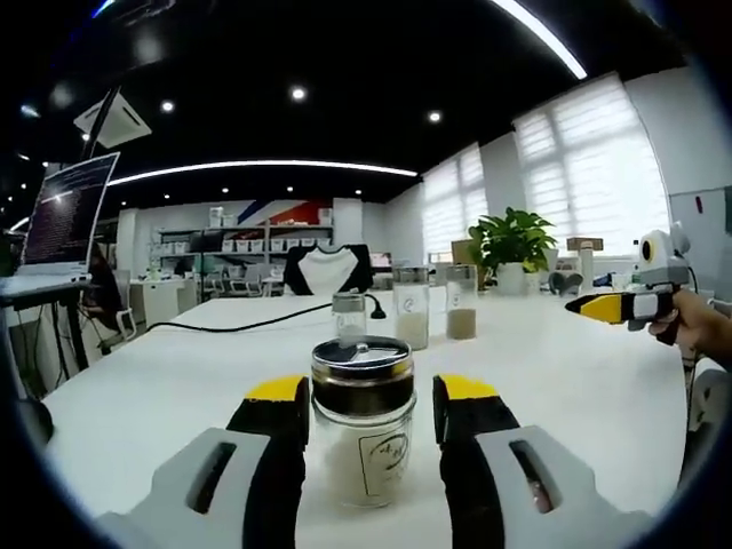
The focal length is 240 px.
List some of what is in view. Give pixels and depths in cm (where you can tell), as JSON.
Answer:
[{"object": "black cable", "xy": [241, 328]}, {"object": "white table", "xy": [595, 389]}, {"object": "potted plant", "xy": [511, 243], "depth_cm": 83.2}]

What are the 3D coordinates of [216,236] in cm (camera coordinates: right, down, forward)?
(-240.2, -54.9, 309.0)

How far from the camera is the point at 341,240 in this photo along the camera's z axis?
523.0 cm

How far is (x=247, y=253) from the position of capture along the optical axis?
14.855 feet

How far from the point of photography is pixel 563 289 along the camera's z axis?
67.9 centimetres

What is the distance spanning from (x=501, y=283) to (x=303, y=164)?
11.658ft

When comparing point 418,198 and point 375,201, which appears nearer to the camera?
point 418,198

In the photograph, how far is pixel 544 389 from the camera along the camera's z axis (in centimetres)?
17.3

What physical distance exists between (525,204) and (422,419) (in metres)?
2.889

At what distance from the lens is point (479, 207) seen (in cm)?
305.6

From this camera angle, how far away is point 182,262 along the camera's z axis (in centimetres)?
400.2

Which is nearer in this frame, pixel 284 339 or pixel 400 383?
pixel 400 383

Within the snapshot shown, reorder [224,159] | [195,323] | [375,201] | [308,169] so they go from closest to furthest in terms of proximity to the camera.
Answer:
[195,323] < [224,159] < [308,169] < [375,201]

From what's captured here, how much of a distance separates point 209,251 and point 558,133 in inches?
188.66

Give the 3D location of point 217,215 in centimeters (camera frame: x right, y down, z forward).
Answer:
(-331.9, -120.3, 425.0)

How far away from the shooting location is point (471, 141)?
2960 millimetres

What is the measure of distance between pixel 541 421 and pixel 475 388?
0.404 ft

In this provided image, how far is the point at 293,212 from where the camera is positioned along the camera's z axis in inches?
200.76
